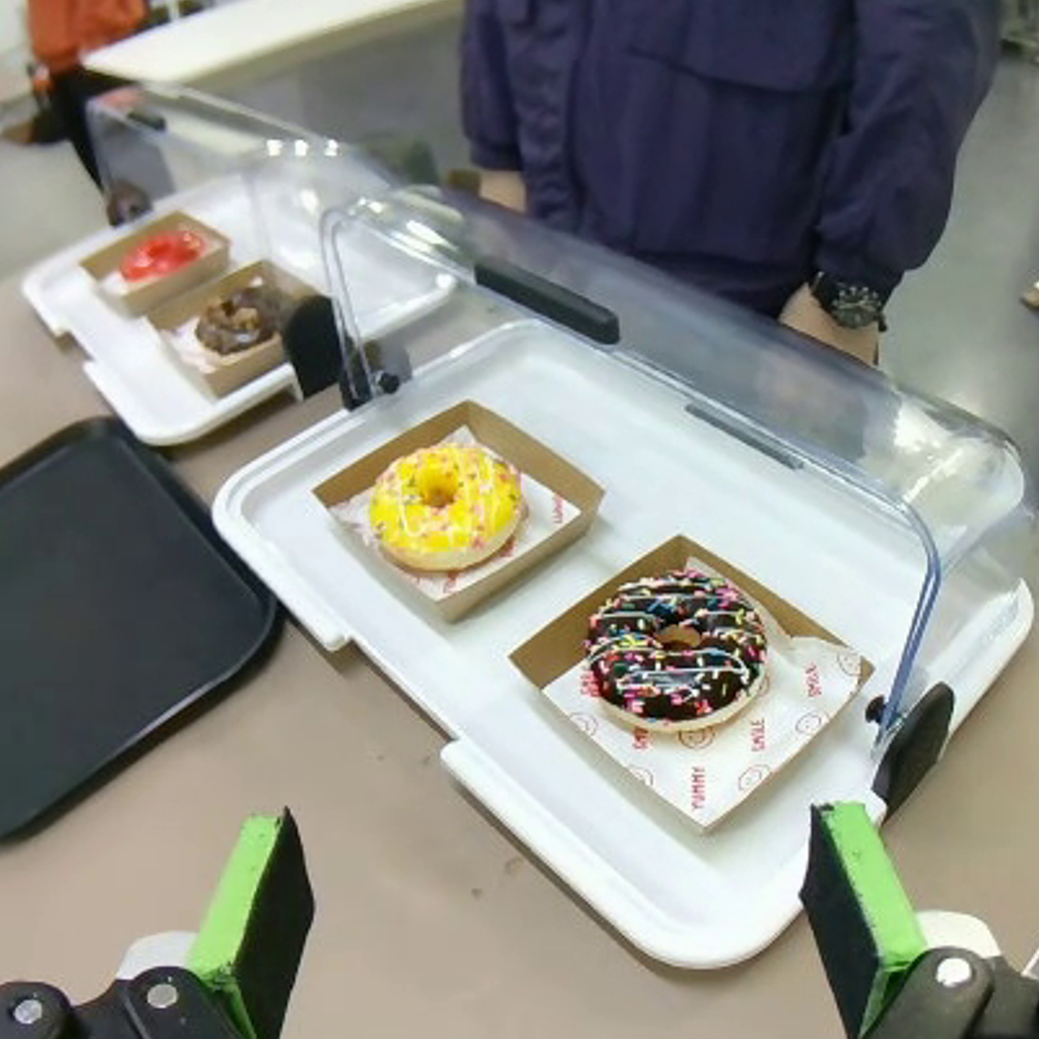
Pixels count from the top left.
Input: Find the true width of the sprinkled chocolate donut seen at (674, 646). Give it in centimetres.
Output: roughly 9.1 centimetres
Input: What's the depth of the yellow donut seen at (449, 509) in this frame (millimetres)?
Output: roughly 555 millimetres
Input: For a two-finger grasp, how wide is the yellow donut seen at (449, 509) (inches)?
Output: roughly 3.7 inches
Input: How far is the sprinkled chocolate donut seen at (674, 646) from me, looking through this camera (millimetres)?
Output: roughly 469 millimetres
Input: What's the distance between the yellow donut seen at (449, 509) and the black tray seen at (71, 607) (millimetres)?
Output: roughly 276 millimetres
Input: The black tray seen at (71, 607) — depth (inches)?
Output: roughly 22.0 inches
